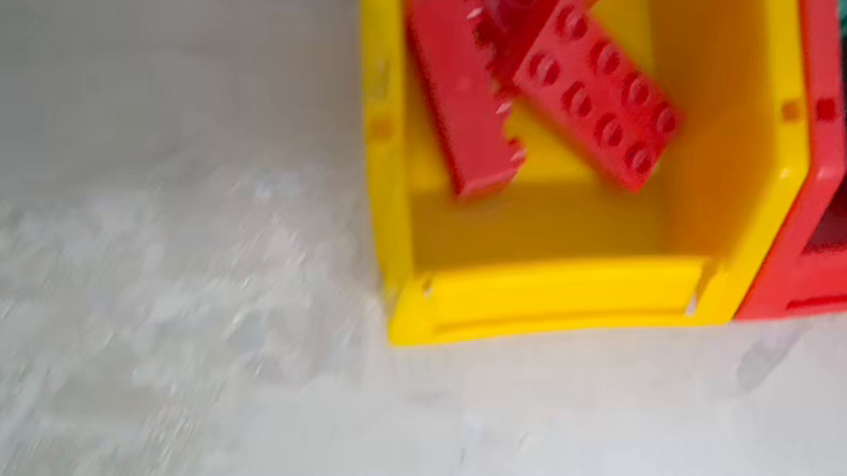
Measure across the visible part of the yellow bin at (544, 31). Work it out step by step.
Physical span ≈ 12.1 cm
Edges: (360, 43), (797, 15)
Span in pixels = √((797 − 360)² + (43 − 15)²) = 438 px
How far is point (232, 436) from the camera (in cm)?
23.4
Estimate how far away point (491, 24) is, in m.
0.22
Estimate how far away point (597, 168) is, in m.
0.25
